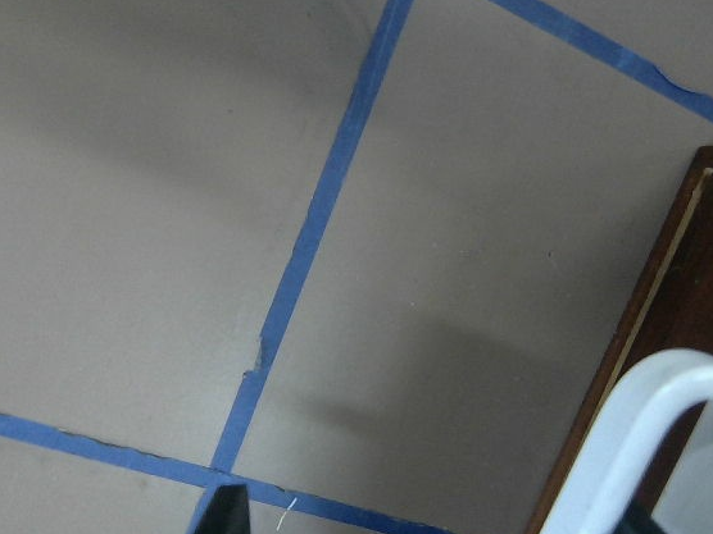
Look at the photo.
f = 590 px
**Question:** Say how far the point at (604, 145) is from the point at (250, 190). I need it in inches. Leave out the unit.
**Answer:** 6

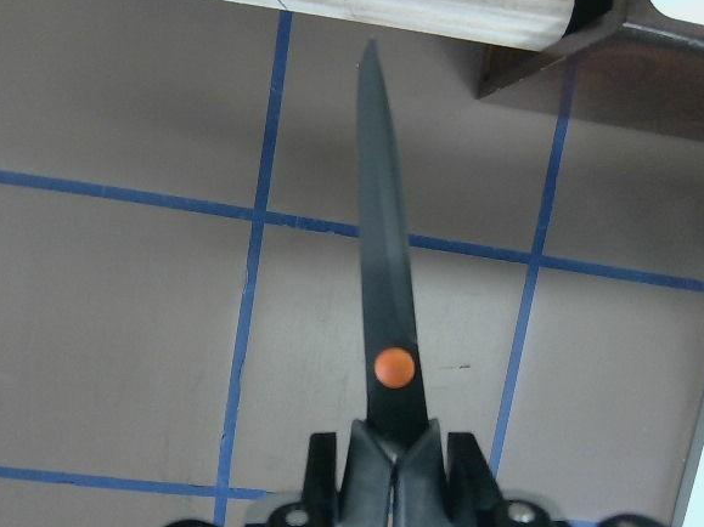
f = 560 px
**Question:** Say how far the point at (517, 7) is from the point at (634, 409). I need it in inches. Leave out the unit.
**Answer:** 15

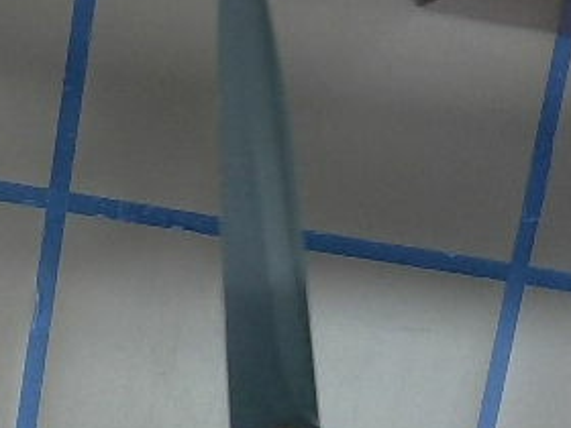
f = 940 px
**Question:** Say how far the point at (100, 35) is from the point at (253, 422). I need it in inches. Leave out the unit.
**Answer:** 13

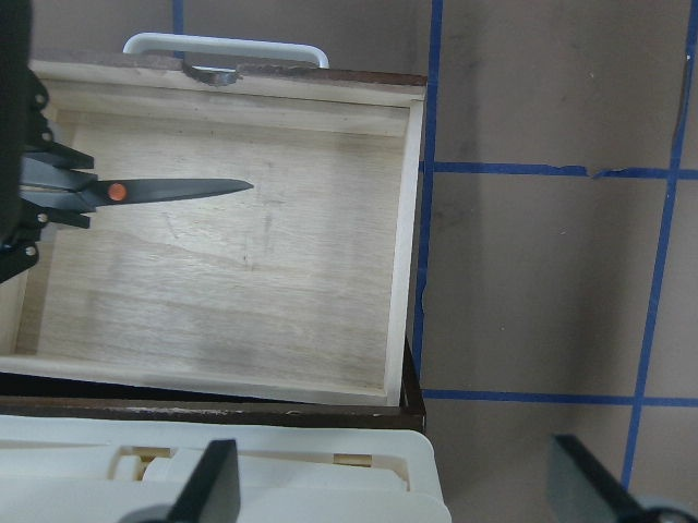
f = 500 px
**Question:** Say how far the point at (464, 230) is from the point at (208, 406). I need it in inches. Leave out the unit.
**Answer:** 12

